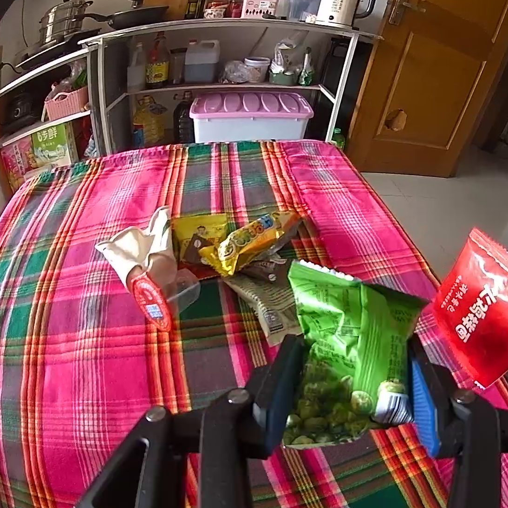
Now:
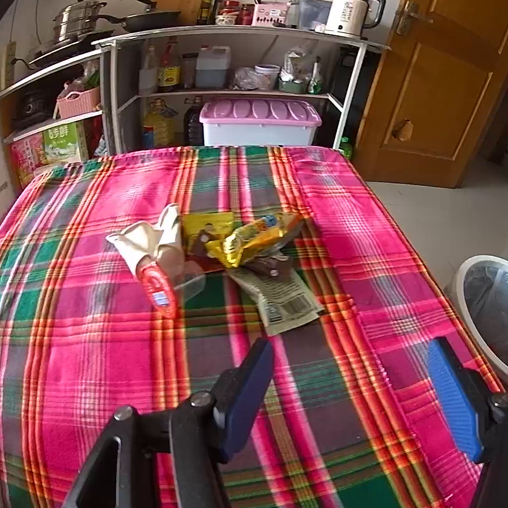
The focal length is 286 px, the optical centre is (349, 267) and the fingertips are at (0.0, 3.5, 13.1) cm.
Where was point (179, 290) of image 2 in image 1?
[172, 301]
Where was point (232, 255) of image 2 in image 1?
[227, 262]
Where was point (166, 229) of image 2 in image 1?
[156, 235]
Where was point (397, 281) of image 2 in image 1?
[400, 281]
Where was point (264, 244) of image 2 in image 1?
[261, 247]
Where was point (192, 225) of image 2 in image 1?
[184, 229]
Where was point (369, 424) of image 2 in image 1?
[378, 433]
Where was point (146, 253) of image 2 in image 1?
[137, 263]
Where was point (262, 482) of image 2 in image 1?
[272, 499]
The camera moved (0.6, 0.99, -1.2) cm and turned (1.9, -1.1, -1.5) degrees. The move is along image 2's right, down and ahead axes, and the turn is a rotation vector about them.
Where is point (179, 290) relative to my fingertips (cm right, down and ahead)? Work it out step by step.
In image 1: (172, 301)
Lens distortion: significant, but it mostly cancels in the depth
Corrected for the turn = (172, 301) rotated by (-1.9, 1.1, 1.5) degrees = (178, 306)
Disparity in y = 306 - 290 = 16 px
Pixels from centre = 306 - 267 = 39 px
Depth = (focal length * move down - pixels from centre * move ahead) / disparity = (286 * 0.99 - 39 * (-1.2)) / 16 = (283.14 - (-46.8)) / 16 = 329.94 / 16 = 20.6 cm
Right of the camera ≈ -14.1 cm
Down from the camera ≈ 1.9 cm
Offset = (right, down, depth) - fingertips = (-14.1, 1.9, 20.6) - (0.0, 3.5, 13.1) = (-14.1, -1.6, 7.5) cm
Would closing now pinch that exact spot? no
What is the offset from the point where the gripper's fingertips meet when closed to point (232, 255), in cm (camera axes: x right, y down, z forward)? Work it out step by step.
In image 1: (227, 262)
Lens distortion: too large to triangulate
Depth by eye ≈ 20.8 cm
Right of the camera ≈ -9.0 cm
Down from the camera ≈ -1.0 cm
Offset = (right, down, depth) - fingertips = (-9.0, -1.0, 20.8) - (0.0, 3.5, 13.1) = (-9.0, -4.5, 7.7) cm
Would closing now pinch that exact spot? no
